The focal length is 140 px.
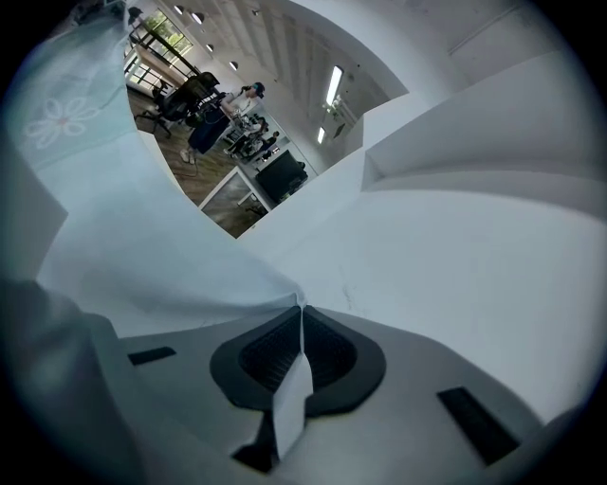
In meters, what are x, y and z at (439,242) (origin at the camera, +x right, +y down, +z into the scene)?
(0.188, 0.005, 0.158)

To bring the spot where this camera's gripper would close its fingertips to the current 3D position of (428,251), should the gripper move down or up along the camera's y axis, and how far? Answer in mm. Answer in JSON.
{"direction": "up", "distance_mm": 36}

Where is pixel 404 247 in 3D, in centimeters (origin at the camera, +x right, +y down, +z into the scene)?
(15.9, 1.4, 20.4)

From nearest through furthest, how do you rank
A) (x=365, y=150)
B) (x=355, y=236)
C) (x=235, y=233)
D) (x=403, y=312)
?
1. (x=403, y=312)
2. (x=355, y=236)
3. (x=365, y=150)
4. (x=235, y=233)

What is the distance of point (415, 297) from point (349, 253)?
18.2cm

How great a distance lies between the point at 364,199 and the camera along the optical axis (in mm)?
564

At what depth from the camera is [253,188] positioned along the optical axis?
1345mm

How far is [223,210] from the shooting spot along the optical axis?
78.16 inches

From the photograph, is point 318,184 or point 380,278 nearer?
point 380,278

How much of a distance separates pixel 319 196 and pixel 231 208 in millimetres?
2019

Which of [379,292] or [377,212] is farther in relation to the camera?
[377,212]

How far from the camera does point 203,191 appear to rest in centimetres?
175.9

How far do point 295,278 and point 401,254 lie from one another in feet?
0.85

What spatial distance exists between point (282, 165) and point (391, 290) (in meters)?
1.62

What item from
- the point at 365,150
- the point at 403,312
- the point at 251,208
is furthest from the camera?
the point at 251,208

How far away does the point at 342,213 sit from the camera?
60.5 cm

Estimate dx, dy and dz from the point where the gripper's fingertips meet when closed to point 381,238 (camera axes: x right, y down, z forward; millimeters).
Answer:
(161, -55, 162)

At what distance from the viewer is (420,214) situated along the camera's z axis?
235 millimetres

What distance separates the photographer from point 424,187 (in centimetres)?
29.9

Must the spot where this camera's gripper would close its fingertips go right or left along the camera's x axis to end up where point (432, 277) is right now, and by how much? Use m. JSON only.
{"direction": "right", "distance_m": 0.155}

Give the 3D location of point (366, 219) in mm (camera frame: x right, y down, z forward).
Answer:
(177, -58, 394)

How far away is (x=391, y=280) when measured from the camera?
0.17 m

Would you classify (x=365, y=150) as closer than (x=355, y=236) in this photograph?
No

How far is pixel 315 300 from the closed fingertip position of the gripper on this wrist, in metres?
0.15

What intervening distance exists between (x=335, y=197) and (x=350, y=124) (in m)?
2.95

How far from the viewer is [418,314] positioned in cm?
11.3

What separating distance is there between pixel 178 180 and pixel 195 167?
68.9 centimetres
